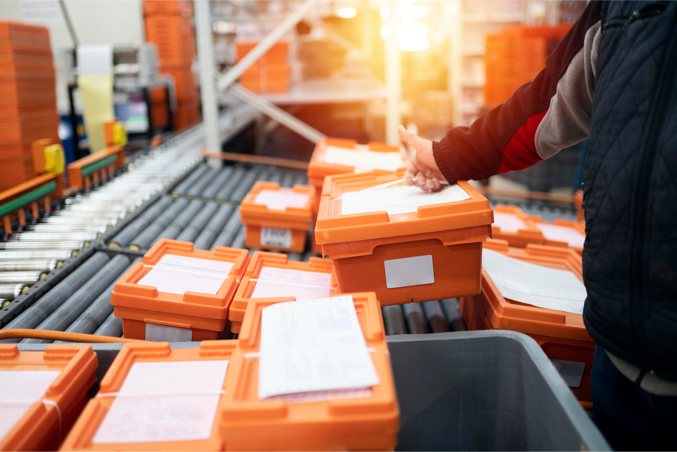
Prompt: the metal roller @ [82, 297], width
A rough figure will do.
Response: Around 0.04 meters.

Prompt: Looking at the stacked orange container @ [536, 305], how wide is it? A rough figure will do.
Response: Around 0.24 meters.

